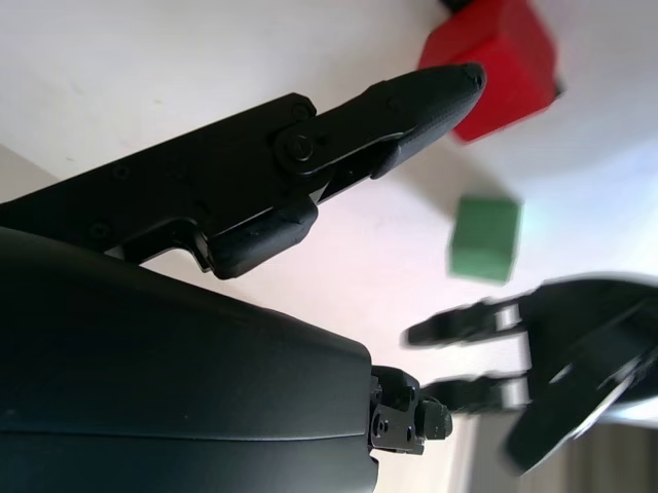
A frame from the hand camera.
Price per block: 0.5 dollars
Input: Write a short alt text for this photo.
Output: Robot grippers near two coloured blocks
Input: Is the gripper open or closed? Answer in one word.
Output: Open
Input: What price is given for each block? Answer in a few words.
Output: 0.5 dollars
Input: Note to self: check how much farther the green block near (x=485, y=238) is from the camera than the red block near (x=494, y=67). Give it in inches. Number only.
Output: 5
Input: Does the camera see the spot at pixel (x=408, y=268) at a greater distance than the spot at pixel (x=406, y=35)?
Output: Yes.
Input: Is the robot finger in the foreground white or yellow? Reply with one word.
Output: Black
